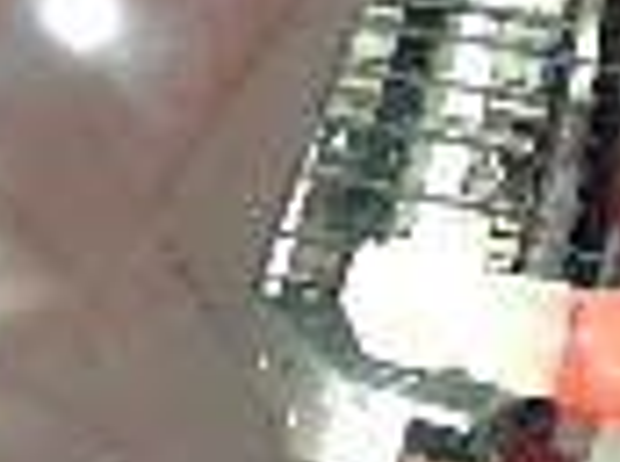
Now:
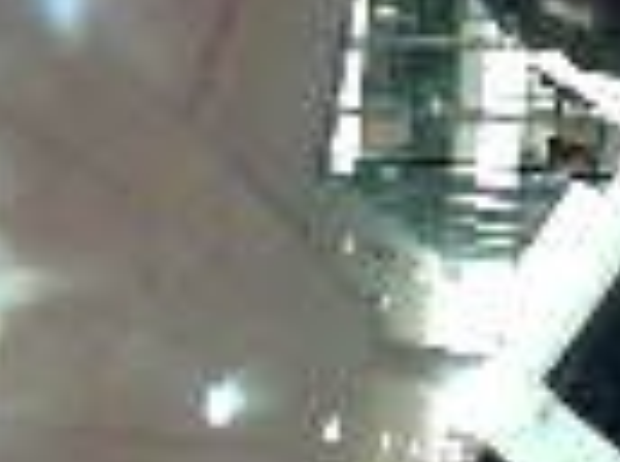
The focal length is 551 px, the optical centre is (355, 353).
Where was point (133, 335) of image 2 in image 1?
[54, 415]
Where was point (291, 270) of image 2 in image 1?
[211, 378]
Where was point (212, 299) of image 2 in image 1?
[134, 393]
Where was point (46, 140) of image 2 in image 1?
[17, 213]
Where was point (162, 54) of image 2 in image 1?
[137, 156]
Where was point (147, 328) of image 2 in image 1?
[69, 410]
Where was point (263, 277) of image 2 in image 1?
[184, 381]
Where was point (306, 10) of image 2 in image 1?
[271, 135]
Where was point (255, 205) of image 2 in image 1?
[190, 312]
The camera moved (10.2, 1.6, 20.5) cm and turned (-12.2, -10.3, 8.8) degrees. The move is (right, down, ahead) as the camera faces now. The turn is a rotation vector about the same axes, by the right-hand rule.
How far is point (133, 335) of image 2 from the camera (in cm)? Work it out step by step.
In image 1: (54, 415)
Lens distortion: too large to triangulate
Depth by eye ~ 286.8 cm
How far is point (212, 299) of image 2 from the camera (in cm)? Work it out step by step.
In image 1: (134, 393)
Lens distortion: too large to triangulate
Depth by eye ~ 338.1 cm
